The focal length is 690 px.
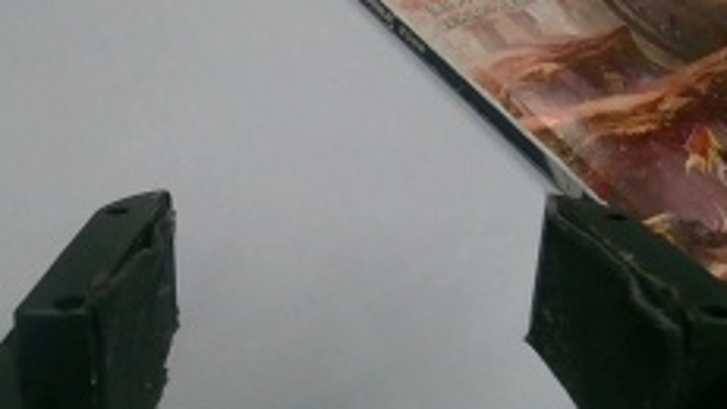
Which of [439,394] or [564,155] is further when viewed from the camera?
[564,155]

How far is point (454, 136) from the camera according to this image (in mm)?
195

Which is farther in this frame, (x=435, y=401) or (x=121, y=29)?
(x=121, y=29)

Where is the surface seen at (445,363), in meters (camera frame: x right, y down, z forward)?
(0.017, 0.034, 0.151)

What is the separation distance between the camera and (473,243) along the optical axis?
17.3 cm

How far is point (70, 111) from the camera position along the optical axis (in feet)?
0.566

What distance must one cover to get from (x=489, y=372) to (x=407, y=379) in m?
0.019

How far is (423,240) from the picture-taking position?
0.558 ft

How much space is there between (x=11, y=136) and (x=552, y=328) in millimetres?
136

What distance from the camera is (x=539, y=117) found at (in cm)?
19.7

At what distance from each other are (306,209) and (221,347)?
1.68 inches

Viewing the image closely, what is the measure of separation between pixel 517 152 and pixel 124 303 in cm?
14.3

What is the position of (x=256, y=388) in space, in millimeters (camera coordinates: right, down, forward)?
(-22, 37, 137)

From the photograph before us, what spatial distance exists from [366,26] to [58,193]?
11.1 centimetres

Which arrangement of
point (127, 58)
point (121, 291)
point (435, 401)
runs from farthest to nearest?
point (127, 58) > point (435, 401) > point (121, 291)

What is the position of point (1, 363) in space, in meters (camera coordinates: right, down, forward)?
(-0.035, 0.015, 0.062)

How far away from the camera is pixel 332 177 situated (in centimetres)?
17.7

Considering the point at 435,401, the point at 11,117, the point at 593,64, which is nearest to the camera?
the point at 435,401

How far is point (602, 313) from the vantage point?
0.285ft

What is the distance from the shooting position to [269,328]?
0.480 ft

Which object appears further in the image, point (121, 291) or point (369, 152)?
point (369, 152)

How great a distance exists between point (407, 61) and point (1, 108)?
0.385ft

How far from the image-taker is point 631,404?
0.081 m
